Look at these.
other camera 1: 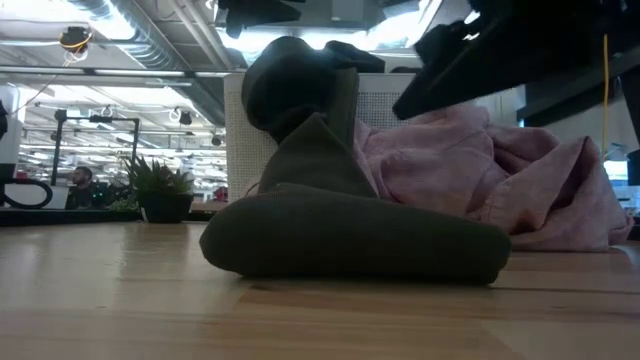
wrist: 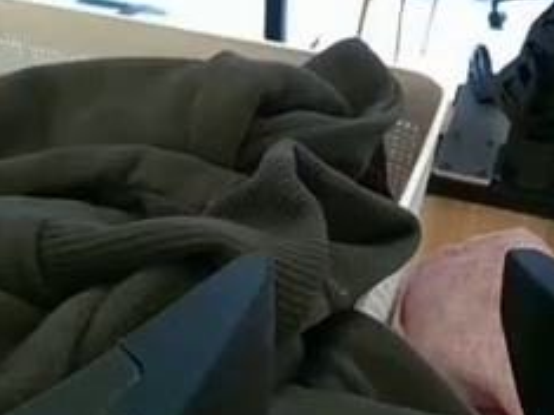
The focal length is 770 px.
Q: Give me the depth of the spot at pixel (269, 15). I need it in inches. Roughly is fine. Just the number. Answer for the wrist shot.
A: 90
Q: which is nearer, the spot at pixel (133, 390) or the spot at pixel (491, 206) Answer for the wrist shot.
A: spot at pixel (133, 390)
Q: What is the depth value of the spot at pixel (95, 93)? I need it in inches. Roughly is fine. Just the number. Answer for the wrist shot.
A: 12
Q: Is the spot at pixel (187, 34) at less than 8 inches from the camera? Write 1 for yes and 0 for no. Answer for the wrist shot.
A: 0
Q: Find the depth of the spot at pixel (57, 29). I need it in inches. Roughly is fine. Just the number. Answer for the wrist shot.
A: 17
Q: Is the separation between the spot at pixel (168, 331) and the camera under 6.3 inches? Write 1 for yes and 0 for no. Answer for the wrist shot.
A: 1
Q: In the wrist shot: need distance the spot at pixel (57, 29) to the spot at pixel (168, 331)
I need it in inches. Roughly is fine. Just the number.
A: 15
